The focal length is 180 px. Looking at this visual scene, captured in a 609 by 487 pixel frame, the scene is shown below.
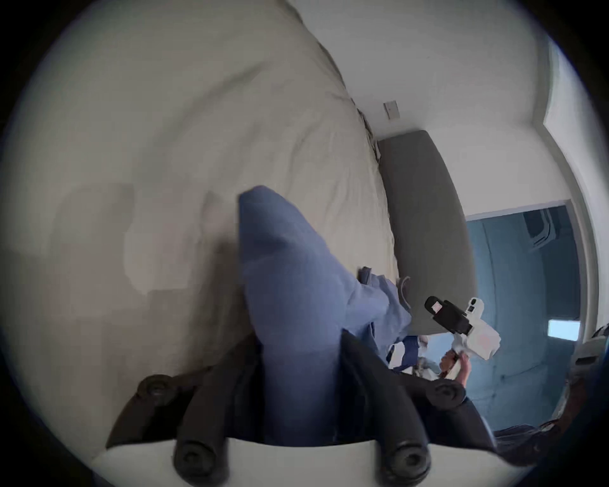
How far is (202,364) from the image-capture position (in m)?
0.085

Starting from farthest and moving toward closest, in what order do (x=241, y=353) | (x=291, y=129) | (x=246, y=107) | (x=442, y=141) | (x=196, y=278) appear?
(x=442, y=141) → (x=291, y=129) → (x=246, y=107) → (x=196, y=278) → (x=241, y=353)

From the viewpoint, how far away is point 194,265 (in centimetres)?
9.7

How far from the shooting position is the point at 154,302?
0.072 m

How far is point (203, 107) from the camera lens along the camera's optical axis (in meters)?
0.104

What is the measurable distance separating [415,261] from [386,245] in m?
0.355

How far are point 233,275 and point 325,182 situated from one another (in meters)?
0.219

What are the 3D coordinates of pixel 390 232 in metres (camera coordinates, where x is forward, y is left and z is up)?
(0.936, -0.481, 0.067)

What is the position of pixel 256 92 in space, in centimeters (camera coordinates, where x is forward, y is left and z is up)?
(16.0, 5.8, 18.2)

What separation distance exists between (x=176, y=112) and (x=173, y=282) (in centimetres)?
11.8

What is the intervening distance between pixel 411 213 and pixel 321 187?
999mm

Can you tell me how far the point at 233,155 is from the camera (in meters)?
0.131

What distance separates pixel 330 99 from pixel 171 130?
540mm

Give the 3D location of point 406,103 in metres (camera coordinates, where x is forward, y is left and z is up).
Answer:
(0.929, -0.760, 1.053)

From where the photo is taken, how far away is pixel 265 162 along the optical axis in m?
0.165

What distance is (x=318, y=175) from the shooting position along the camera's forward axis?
26.4 centimetres

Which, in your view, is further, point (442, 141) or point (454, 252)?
point (442, 141)

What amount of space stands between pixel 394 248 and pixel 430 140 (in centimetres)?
95.2

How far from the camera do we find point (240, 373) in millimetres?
58

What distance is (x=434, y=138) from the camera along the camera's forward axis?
1.082 m

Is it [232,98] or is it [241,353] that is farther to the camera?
[232,98]

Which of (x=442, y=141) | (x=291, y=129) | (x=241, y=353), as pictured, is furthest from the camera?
(x=442, y=141)

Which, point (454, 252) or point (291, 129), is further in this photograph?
point (454, 252)
